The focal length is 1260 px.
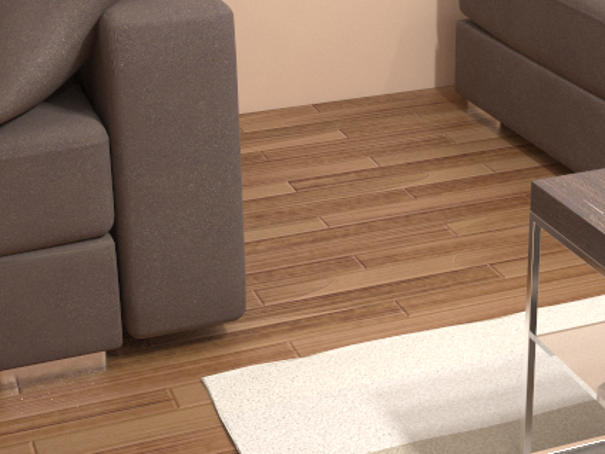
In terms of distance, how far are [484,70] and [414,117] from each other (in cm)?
30

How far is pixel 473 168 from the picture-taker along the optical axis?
143 inches

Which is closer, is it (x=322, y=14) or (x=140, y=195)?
(x=140, y=195)

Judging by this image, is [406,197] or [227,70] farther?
[406,197]

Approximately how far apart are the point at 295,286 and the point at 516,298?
0.52 metres

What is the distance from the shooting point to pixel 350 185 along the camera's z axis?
11.6 ft

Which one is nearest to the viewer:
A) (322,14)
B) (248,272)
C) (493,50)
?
(248,272)

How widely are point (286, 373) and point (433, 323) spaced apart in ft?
1.27

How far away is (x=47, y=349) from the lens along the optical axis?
2596 mm

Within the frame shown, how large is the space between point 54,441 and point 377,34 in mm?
2146

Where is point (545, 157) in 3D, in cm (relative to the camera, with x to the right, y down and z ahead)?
(72, -21, 371)

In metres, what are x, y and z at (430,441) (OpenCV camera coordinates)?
(0.24, 0.40, 2.39)

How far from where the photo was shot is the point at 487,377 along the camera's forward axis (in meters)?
2.60

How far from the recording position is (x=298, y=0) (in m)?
4.04

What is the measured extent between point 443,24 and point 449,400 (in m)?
2.01

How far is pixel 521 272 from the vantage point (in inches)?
120

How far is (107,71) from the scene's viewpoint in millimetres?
2432

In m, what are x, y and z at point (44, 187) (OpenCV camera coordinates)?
(-0.50, -0.08, 2.45)

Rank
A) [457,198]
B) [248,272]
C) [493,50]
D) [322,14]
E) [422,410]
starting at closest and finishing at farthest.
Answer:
[422,410] < [248,272] < [457,198] < [493,50] < [322,14]

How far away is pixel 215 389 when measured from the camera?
8.50 feet

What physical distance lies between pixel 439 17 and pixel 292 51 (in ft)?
1.74

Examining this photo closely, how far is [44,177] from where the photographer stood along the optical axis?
244 cm

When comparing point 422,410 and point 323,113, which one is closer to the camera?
point 422,410
